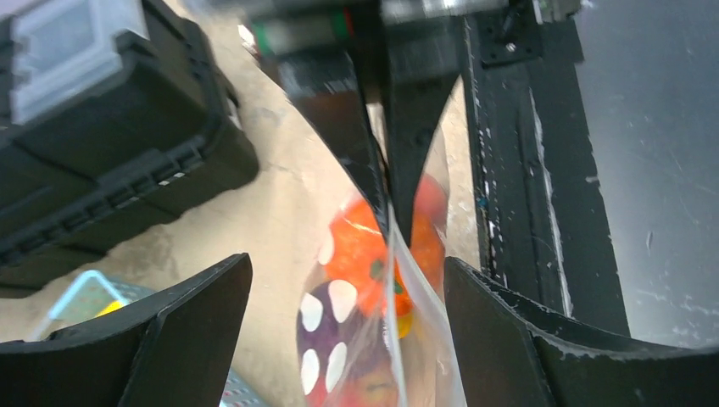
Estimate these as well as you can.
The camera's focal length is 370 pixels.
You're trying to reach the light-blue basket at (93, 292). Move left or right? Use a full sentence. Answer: Aligning the TCP with the light-blue basket at (93, 292) requires a shift to the left.
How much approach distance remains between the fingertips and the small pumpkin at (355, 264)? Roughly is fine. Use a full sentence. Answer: The axial distance from the jaws to the small pumpkin at (355, 264) is 46 mm.
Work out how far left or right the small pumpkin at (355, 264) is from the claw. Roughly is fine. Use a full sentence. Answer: The horizontal offset in the image from the tool tip to the small pumpkin at (355, 264) is 2 mm right.
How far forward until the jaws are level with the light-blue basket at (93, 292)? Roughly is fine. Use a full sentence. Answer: Moving straight along its axis, the tool tip reaches the level of the light-blue basket at (93, 292) after 115 mm.
